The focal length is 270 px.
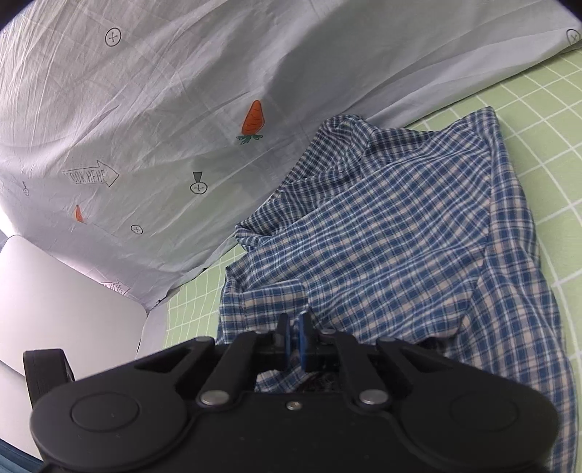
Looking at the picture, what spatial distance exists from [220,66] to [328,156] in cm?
17.8

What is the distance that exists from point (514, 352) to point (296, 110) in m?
0.33

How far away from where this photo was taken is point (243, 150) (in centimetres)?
34.9

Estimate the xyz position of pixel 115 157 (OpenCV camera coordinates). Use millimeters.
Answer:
(-282, -146, 334)

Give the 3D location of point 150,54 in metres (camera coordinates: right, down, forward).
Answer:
(-0.181, -0.243, 0.231)

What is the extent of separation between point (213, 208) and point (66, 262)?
2.088 ft

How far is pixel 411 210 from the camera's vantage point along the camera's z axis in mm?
190

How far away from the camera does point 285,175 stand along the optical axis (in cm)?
38.5

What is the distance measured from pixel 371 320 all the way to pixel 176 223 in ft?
1.33

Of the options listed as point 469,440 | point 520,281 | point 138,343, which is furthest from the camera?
point 138,343

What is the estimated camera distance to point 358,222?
0.718 feet

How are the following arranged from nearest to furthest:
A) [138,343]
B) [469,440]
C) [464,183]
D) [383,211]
[469,440] < [464,183] < [383,211] < [138,343]

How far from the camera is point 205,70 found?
0.26m

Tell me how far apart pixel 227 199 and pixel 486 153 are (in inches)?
14.30

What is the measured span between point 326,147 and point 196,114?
0.17 m

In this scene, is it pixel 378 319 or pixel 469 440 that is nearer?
pixel 469 440

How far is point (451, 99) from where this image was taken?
0.24 m

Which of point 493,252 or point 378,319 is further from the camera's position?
point 378,319

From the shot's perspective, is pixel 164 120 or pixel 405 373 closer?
pixel 405 373

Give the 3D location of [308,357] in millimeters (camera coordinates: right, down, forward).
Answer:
(4, 37, 91)

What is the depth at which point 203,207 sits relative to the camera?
42.5 cm

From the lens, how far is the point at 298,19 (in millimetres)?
210

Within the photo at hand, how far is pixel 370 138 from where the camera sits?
263 millimetres
